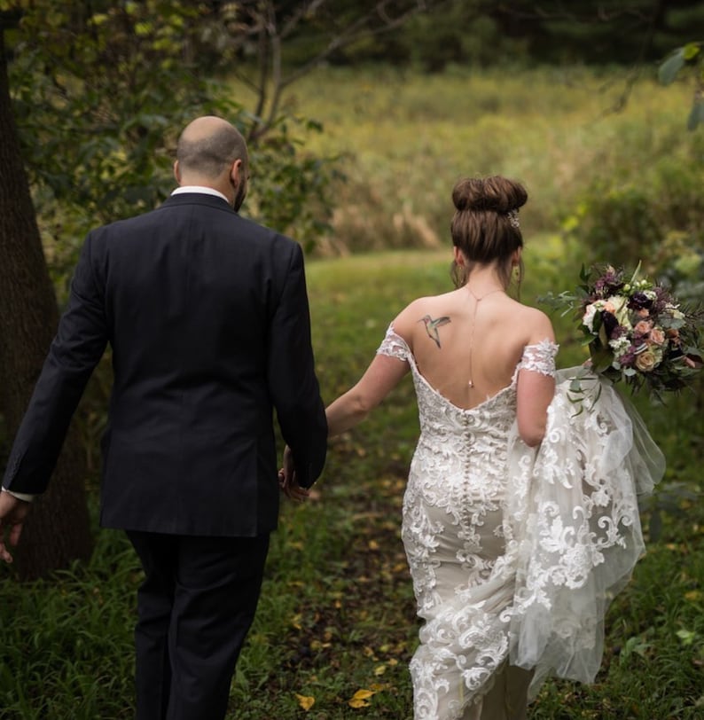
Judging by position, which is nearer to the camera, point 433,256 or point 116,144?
point 116,144

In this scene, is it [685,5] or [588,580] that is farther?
[685,5]

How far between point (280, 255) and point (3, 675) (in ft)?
6.67

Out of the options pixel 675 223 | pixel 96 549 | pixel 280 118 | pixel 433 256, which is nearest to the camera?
pixel 96 549

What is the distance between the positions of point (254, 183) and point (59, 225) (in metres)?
1.46

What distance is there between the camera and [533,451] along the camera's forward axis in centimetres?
312

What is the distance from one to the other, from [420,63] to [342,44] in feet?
86.2

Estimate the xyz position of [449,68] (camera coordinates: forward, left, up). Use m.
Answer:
(31.84, -3.04, 9.05)

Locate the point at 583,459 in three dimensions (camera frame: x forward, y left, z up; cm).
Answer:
(308, -70, -30)

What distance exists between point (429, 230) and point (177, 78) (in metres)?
11.2

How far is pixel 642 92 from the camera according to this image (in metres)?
25.3

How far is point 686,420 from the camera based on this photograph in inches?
276

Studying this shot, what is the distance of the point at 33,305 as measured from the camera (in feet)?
14.4

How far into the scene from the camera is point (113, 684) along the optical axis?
391 centimetres

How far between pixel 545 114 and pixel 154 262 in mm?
24014

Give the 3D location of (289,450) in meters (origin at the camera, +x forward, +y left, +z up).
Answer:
(3.27, 0.20, -0.29)

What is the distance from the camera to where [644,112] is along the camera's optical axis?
819 inches

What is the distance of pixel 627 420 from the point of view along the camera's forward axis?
313 cm

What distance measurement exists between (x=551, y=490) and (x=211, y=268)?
1.19m

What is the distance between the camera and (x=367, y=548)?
18.6ft

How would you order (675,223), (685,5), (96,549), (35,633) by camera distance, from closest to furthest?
(35,633) → (96,549) → (675,223) → (685,5)

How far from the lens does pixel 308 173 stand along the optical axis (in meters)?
7.12

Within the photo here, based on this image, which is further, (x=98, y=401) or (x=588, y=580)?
(x=98, y=401)
